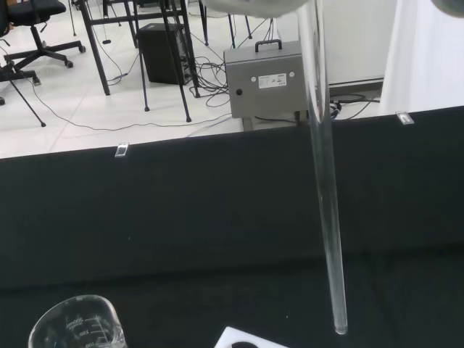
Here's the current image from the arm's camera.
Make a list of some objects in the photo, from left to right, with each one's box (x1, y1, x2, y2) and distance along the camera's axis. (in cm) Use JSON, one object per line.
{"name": "black office chair", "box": [0, 1, 40, 106], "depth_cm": 336.2}
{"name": "glass beaker", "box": [28, 295, 127, 348], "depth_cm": 39.0}
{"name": "black computer tower", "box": [138, 23, 191, 84], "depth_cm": 279.6}
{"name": "gray metal box", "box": [224, 41, 307, 118], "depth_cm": 221.3}
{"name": "white curtain", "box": [379, 0, 464, 115], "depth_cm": 148.2}

